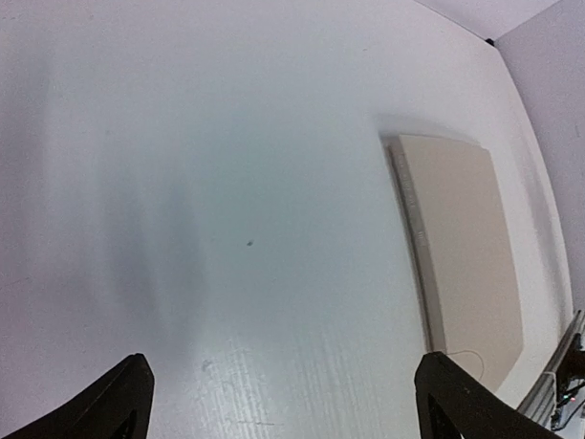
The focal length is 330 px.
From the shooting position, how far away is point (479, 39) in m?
0.593

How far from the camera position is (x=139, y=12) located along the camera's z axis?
0.219 m

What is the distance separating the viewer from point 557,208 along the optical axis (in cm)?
62.3

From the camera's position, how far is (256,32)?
273 millimetres

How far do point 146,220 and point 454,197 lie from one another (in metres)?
0.330

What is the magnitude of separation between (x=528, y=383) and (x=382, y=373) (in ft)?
1.165

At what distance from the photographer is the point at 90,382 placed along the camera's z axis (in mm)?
153

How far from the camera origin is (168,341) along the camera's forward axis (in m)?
0.183

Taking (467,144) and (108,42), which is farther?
(467,144)

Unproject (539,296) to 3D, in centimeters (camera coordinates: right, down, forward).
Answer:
(43.3, 13.8, 44.7)

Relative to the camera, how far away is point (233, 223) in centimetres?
22.2

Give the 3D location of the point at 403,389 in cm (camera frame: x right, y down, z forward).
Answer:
(10.3, 15.7, 26.1)

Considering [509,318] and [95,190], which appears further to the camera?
[509,318]

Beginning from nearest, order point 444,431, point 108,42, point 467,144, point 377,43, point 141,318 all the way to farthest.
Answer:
point 444,431 < point 141,318 < point 108,42 < point 377,43 < point 467,144

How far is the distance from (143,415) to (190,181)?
158 millimetres

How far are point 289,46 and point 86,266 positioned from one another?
0.857 ft

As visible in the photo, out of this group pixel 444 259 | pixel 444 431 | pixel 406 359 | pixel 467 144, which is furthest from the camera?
pixel 467 144

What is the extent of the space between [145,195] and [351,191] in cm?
16.8

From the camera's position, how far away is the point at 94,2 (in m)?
0.200

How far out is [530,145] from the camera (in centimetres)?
57.6

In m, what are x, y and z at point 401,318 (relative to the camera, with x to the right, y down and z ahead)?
(0.100, 0.090, 0.277)

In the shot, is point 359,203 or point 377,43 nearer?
point 359,203

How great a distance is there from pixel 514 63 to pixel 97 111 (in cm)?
91.9
